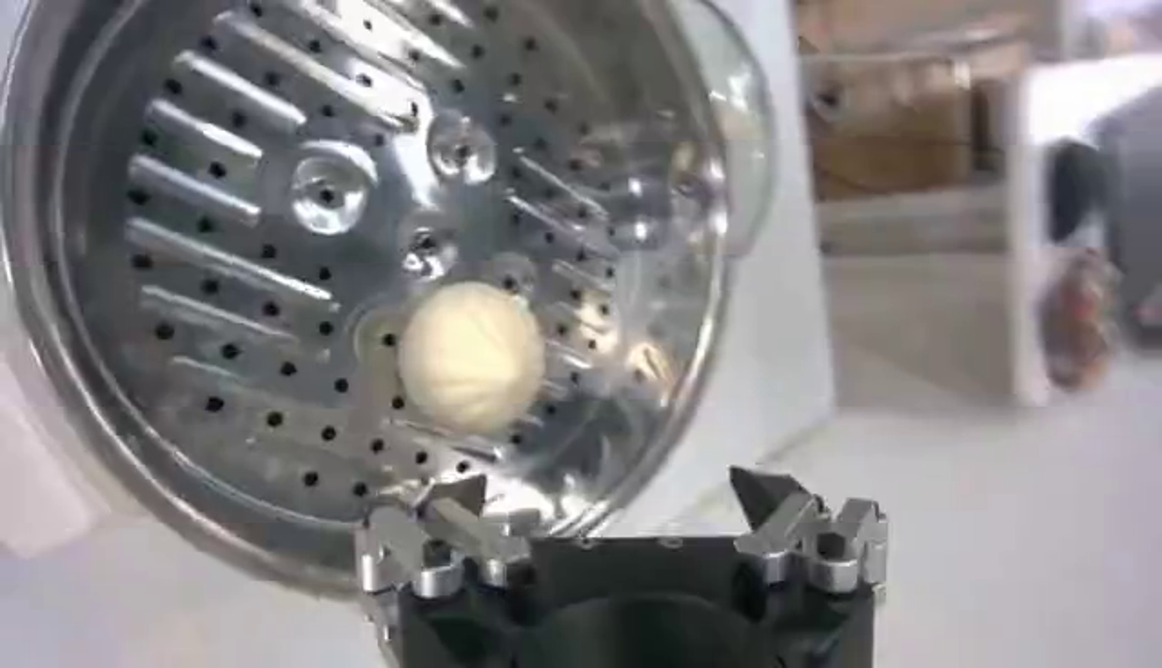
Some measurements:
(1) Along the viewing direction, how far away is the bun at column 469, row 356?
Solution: Roughly 27.1 centimetres.
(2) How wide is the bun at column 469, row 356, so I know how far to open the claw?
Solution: Around 7.1 centimetres, I'd say.
